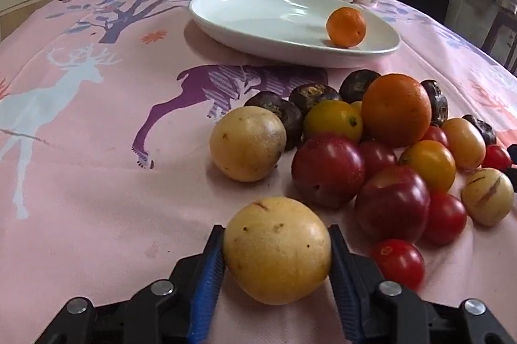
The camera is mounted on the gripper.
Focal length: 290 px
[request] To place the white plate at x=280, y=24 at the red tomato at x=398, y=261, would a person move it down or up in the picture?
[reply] Down.
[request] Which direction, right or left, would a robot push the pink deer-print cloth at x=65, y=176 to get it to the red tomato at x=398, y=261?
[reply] Right.
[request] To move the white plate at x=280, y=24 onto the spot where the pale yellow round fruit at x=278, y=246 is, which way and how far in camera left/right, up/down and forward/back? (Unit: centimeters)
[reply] 0.6 cm to the left, then 20.8 cm down, then 25.6 cm back.
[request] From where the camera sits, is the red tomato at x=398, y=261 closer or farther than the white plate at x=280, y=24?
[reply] Closer.
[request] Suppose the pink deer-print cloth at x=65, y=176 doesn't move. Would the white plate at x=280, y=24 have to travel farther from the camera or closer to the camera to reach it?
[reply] Closer.
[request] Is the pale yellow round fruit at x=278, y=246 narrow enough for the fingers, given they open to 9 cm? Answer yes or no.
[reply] Yes.
